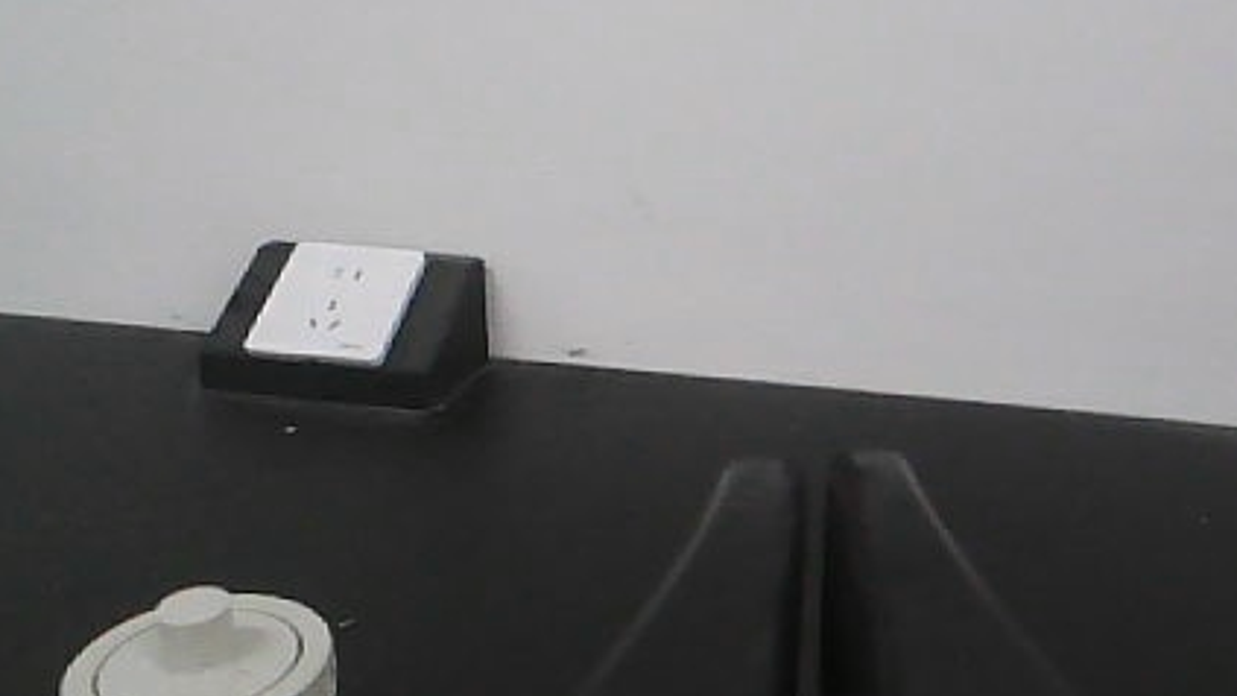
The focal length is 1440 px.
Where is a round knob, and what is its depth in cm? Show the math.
Location: (191, 615)
Edges: (193, 589), (199, 668)
Span in the image = √((199 - 193)² + (668 - 589)²) = 79 px
Actual span ≈ 2.6 cm
Distance = focal length · actual span / span in the image = 1440 · 2.6 / 79 = 47.4 cm
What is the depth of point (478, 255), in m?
0.928
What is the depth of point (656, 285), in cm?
91.3
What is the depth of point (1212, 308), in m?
0.860
